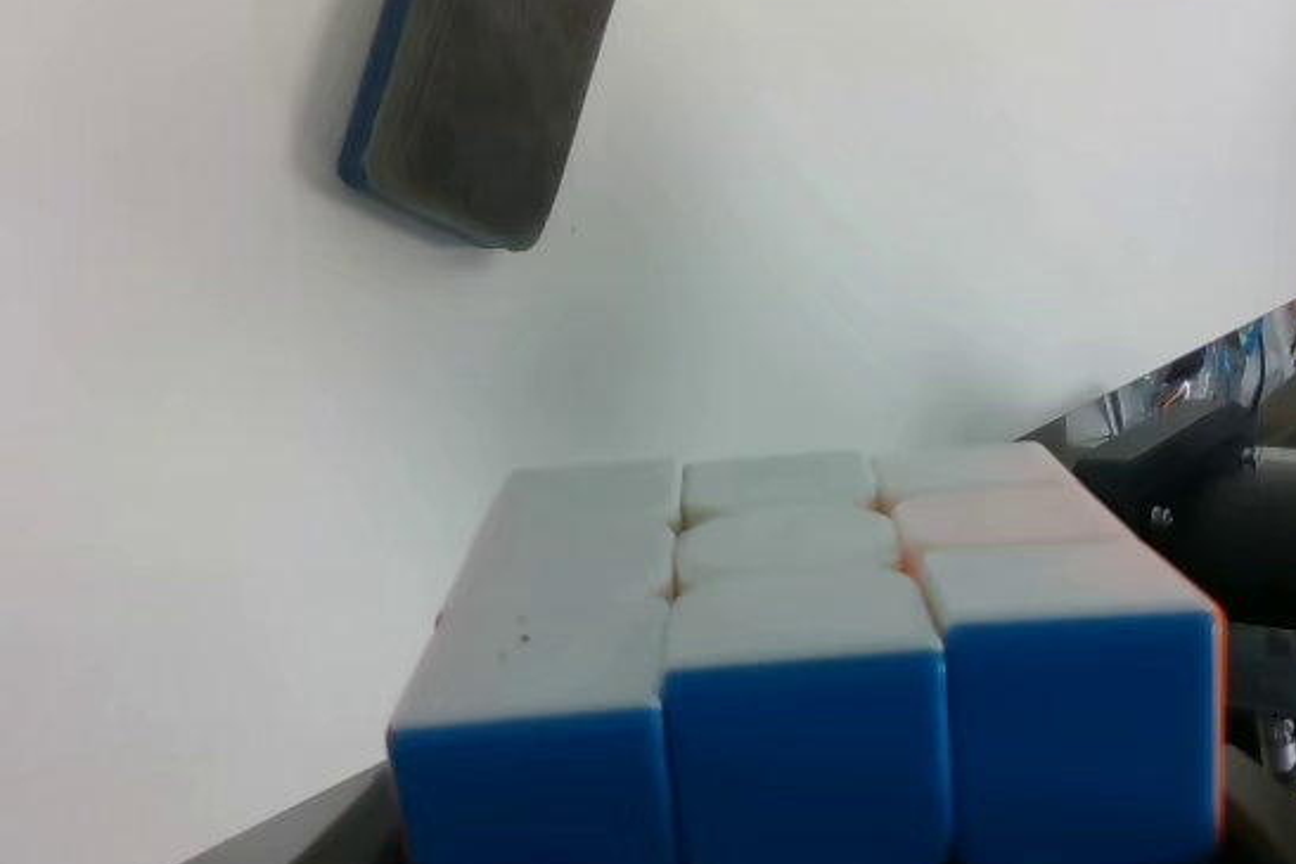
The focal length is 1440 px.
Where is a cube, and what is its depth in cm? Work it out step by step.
Pixel: (802, 687)
Endpoints: (671, 748), (946, 735)
Size in pixels = √((946 - 671)² + (748 - 735)²) = 275 px
Actual size ≈ 2.0 cm
Depth = focal length · actual size / size in pixels = 1440 · 2.0 / 275 = 10.5 cm
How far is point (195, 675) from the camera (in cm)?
37.3
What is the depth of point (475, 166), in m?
0.380
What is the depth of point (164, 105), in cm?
34.9
